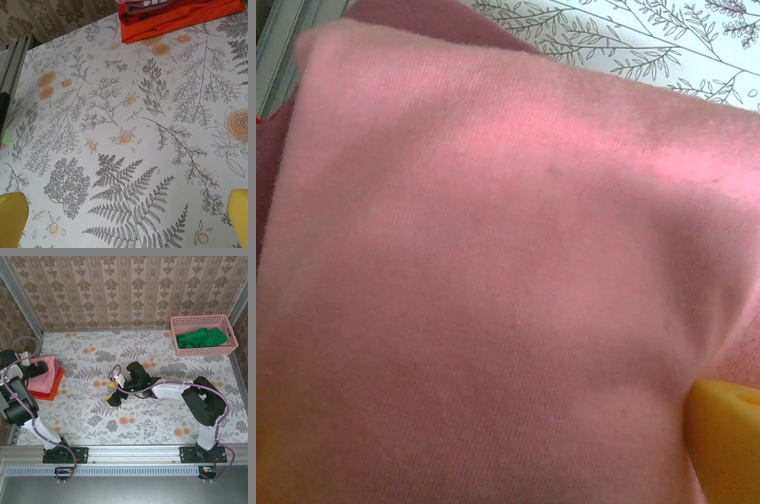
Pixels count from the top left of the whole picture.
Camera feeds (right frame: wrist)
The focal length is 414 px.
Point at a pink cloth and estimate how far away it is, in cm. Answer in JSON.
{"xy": [484, 260], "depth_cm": 8.3}
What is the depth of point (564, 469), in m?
0.075
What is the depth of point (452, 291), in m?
0.081
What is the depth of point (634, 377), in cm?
8.4
